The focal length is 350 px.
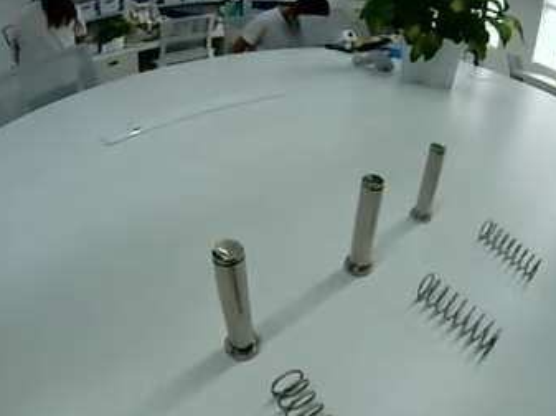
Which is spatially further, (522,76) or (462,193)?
(522,76)

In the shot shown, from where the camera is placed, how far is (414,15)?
643 millimetres

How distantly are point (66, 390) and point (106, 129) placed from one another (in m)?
0.42

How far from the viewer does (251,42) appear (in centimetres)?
181.7

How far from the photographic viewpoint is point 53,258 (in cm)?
22.1

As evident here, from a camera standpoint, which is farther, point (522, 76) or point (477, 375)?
point (522, 76)

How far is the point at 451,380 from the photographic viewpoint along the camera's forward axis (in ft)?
0.43

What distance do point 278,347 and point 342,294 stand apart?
49 mm

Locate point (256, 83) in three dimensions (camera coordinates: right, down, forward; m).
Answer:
(-0.048, -0.248, 0.662)

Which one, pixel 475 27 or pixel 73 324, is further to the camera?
pixel 475 27

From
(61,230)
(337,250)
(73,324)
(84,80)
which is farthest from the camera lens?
(84,80)

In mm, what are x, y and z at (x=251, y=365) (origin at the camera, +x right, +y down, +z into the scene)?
(-13, 70, 146)

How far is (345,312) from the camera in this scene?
171 mm

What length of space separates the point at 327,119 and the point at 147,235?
11.59 inches

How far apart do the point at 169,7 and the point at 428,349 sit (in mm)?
5594

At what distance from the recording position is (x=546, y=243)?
22.4 cm

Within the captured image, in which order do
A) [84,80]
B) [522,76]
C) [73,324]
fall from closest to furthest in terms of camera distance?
[73,324], [84,80], [522,76]

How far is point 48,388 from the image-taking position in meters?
0.13

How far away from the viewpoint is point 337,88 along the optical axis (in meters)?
0.63

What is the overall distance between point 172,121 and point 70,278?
0.31m

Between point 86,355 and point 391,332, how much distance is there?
15.9 cm

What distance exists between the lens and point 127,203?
27.5cm

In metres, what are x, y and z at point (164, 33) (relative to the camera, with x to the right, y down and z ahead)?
(-1.005, -1.538, 2.649)
